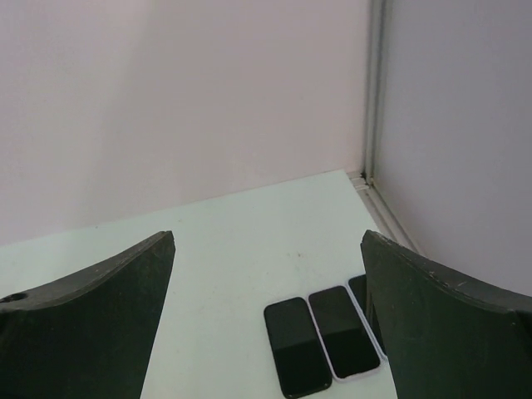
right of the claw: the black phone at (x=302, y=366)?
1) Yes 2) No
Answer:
1
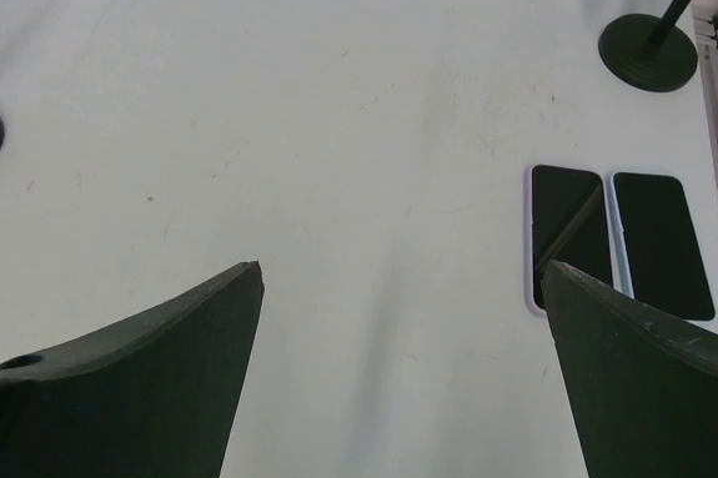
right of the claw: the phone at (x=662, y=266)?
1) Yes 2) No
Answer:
1
